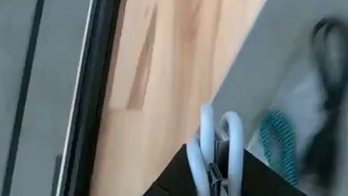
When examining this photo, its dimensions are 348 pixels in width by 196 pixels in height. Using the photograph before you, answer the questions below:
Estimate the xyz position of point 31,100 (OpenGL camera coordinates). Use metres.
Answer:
(-0.759, -0.014, -1.662)

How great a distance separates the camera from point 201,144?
9.2cm

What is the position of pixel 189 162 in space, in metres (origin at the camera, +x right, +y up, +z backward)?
(0.004, -0.018, -0.086)

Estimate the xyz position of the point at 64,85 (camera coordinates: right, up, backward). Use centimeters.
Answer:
(-54.1, 6.3, -155.4)

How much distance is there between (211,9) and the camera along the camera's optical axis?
26.7 cm

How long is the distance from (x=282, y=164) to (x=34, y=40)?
1.786 meters

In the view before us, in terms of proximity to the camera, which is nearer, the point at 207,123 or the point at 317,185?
the point at 207,123

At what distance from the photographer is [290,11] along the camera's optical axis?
183 mm

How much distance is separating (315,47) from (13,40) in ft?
6.374

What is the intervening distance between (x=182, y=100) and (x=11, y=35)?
190.3cm

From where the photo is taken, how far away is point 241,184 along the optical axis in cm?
7.9

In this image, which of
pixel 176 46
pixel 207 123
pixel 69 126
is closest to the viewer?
pixel 207 123

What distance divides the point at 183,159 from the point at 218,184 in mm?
13

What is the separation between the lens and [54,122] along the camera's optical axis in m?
1.548

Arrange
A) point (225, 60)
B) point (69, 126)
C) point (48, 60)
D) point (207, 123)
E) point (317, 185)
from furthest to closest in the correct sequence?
point (48, 60) → point (69, 126) → point (225, 60) → point (317, 185) → point (207, 123)

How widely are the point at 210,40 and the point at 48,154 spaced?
4.788 ft

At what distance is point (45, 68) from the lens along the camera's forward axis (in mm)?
1646

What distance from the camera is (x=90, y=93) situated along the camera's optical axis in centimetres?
30.5

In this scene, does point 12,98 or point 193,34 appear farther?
point 12,98

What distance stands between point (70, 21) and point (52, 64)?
0.243 m

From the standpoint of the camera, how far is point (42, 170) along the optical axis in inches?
60.29

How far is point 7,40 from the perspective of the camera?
1.866m

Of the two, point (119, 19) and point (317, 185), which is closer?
point (317, 185)
